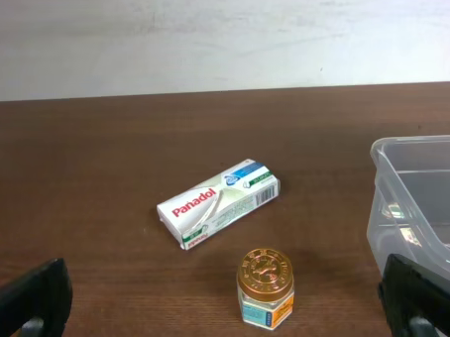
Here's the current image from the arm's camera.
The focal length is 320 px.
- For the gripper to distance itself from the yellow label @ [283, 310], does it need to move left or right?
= left
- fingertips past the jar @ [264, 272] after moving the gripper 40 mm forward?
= nope
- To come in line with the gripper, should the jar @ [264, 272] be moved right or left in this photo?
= left
